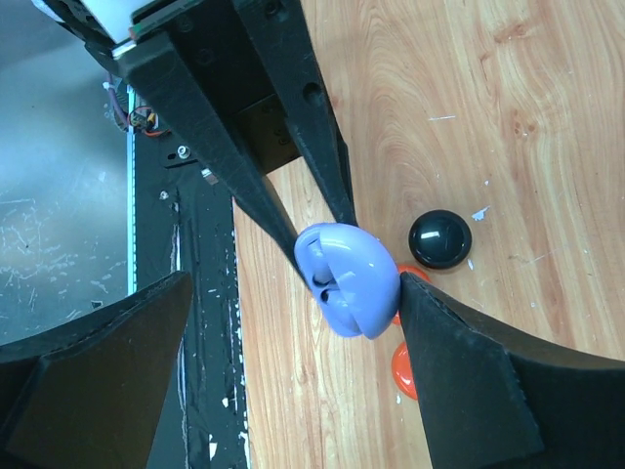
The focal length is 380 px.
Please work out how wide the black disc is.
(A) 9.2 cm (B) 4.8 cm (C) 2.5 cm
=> B
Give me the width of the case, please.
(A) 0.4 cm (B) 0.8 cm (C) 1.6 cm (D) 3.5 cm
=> D
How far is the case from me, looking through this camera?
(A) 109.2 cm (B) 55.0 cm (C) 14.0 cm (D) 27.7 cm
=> C
